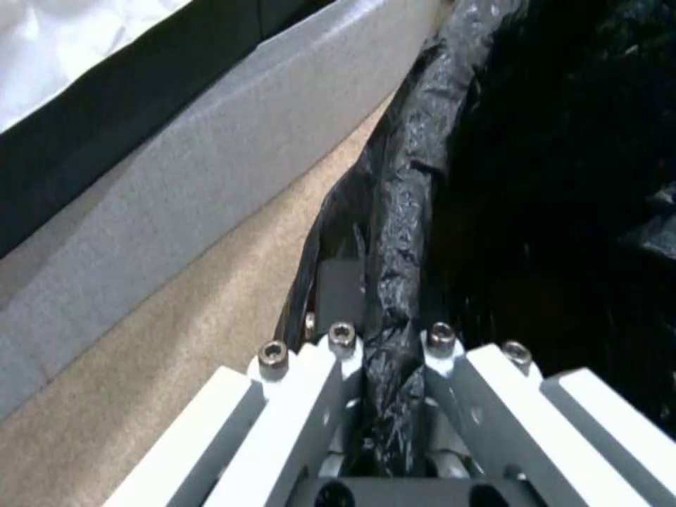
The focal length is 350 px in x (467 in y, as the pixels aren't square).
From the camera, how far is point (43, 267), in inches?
13.5
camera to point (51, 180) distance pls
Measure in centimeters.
28.9
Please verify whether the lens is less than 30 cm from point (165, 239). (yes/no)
No.
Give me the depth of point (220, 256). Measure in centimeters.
52.0
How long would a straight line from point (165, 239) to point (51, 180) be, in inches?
6.5
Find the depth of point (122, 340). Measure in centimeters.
44.9
